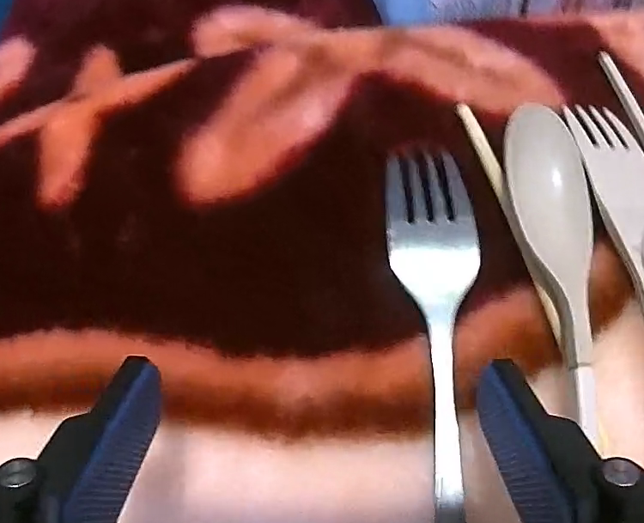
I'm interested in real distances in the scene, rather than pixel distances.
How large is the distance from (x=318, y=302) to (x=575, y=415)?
0.249 ft

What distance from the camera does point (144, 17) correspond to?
0.24 metres

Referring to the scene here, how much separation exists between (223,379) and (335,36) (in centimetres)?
13.6

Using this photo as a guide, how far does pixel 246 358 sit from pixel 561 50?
164mm

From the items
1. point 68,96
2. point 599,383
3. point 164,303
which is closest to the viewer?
point 599,383

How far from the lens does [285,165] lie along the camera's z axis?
0.563 feet

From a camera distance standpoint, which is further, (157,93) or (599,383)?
(157,93)

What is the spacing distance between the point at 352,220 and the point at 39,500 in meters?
0.12

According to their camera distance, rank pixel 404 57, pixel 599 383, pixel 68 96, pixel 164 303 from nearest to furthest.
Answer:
pixel 599 383
pixel 164 303
pixel 404 57
pixel 68 96

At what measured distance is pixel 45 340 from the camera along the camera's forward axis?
0.15m

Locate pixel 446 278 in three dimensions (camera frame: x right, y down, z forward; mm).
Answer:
(33, 5, 140)

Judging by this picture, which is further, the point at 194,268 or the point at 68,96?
the point at 68,96

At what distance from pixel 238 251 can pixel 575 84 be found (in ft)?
0.44

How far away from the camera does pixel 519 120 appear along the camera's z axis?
0.15 metres

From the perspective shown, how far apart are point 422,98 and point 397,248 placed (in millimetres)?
64

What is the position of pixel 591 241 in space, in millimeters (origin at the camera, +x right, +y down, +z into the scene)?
(76, -5, 137)

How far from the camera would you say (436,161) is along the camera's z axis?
16.4cm

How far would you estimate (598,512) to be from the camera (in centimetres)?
6.7

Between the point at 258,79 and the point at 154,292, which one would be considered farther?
the point at 258,79

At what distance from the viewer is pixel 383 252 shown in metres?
0.15

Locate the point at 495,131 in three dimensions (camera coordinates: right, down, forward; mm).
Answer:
(58, -43, 166)

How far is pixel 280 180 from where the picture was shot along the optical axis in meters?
0.17

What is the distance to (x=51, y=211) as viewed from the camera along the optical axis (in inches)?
6.93
